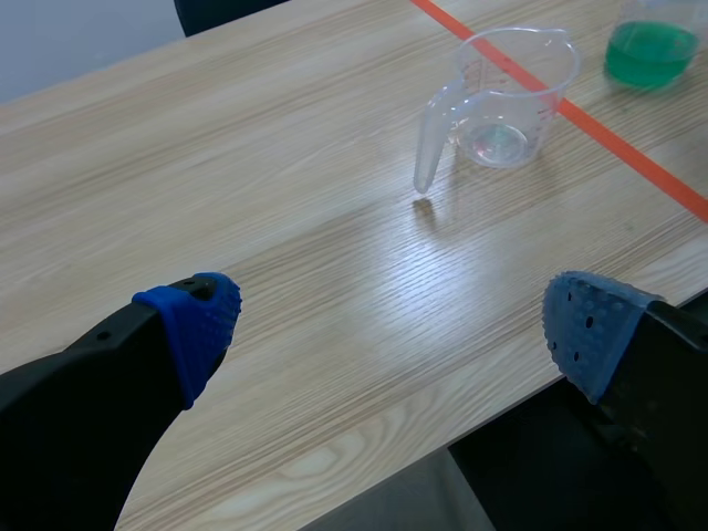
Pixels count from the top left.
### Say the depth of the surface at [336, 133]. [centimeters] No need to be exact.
43 centimeters

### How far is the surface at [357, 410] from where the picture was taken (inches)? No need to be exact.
11 inches

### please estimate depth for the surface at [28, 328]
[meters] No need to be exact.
0.34 meters

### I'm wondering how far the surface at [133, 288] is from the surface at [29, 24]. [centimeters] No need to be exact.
56 centimeters

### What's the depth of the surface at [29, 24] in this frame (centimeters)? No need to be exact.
64 centimeters

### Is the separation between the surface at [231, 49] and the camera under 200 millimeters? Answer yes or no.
No

